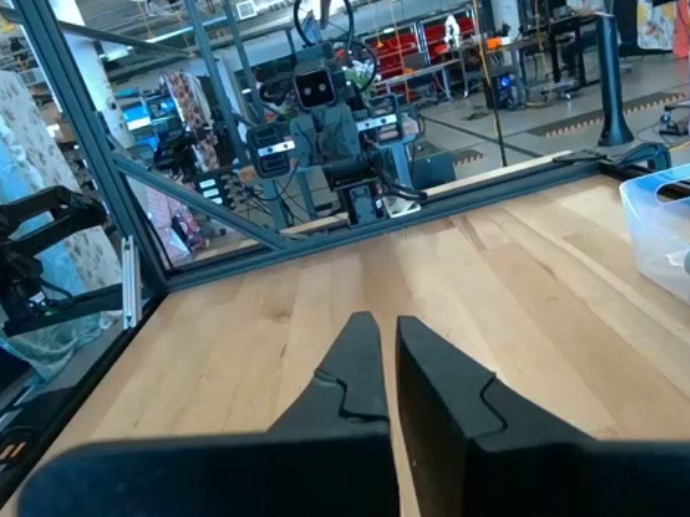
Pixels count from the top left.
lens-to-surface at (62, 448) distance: 0.448 meters
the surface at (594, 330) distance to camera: 0.387 meters
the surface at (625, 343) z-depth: 0.365 meters
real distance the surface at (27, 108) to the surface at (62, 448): 3.719 meters
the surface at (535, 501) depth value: 0.047 meters
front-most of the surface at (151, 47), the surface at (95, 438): the surface at (95, 438)
